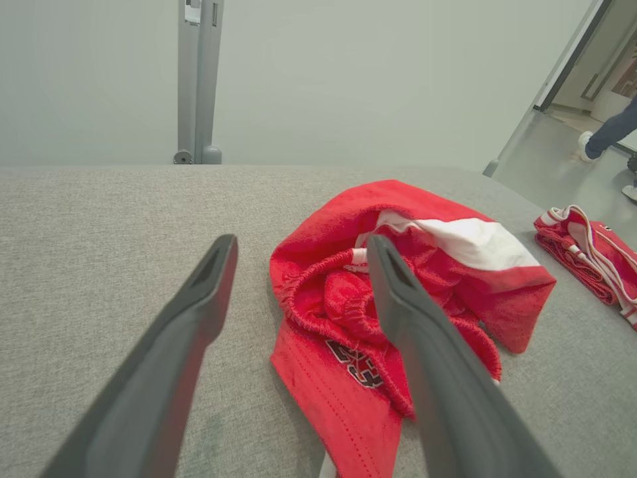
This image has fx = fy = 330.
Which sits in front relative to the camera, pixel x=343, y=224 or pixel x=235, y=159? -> Pixel x=343, y=224
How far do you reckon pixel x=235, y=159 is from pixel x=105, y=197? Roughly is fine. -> 463 millimeters
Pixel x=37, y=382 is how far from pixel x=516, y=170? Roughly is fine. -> 2513 millimeters
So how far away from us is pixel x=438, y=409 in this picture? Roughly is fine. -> 64 millimeters
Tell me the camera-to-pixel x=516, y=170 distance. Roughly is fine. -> 2160 millimeters
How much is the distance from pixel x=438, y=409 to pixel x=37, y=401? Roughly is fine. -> 181 millimeters
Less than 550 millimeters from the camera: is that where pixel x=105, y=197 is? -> Yes
